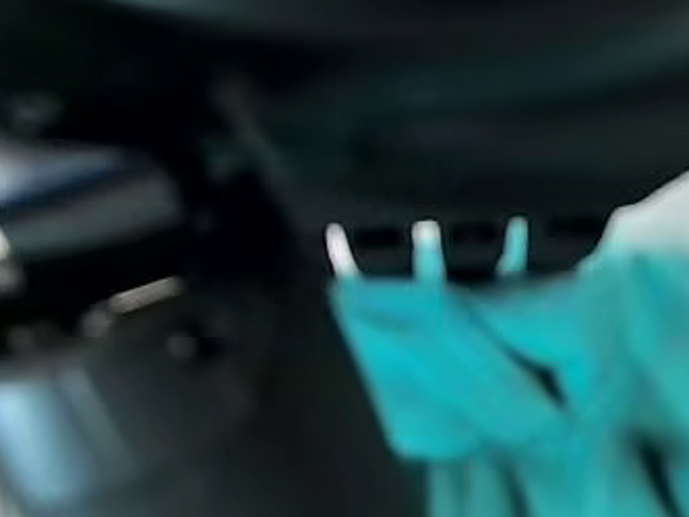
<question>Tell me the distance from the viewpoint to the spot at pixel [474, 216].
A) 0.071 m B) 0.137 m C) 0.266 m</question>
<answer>A</answer>
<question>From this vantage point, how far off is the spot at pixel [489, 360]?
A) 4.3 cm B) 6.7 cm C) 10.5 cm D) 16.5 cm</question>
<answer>D</answer>
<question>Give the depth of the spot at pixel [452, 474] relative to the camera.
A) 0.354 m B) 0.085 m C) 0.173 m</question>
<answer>C</answer>
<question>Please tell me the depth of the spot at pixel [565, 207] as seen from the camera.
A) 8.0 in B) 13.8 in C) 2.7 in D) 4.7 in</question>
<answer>C</answer>
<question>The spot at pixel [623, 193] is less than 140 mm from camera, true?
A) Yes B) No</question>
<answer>A</answer>
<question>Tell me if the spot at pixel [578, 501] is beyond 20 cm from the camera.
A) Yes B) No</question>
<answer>B</answer>
